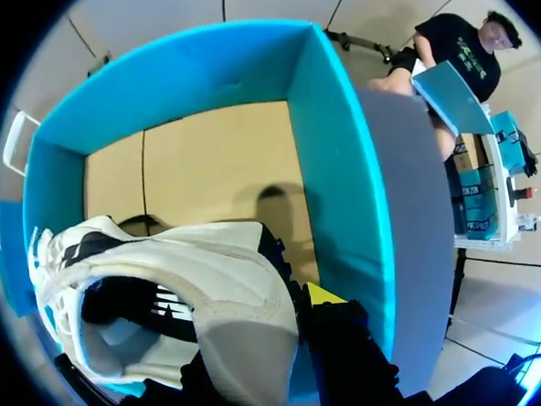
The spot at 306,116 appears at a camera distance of 18.3 centimeters.
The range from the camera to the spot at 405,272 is 23.7 centimeters.
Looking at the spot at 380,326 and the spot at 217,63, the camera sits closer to the spot at 380,326.
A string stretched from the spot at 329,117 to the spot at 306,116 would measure 5.2 centimeters.
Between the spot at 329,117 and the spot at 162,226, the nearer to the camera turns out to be the spot at 329,117.
